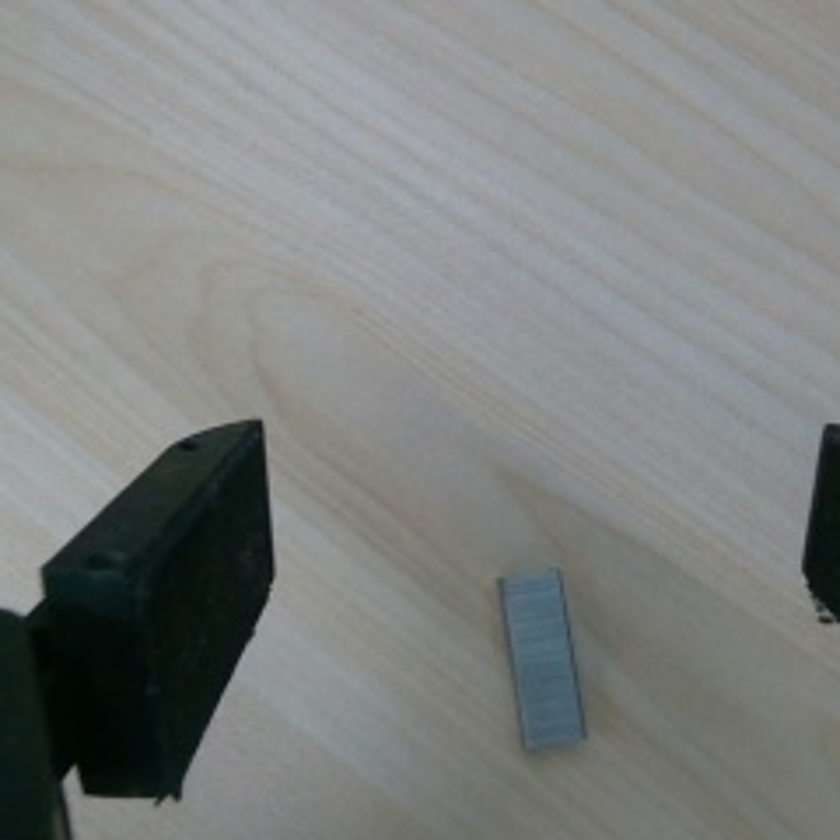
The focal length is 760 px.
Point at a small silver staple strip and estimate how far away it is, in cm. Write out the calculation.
Position in the image: (537, 621)
Opposite edges: (529, 575), (556, 745)
Span in pixels = √((556 − 529)² + (745 − 575)²) = 172 px
Physical span ≈ 3.4 cm
Distance = focal length × physical span ÷ span in pixels = 760 × 3.4 ÷ 172 = 15.0 cm
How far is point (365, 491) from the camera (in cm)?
16.9
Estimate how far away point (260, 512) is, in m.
0.094
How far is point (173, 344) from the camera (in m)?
0.174
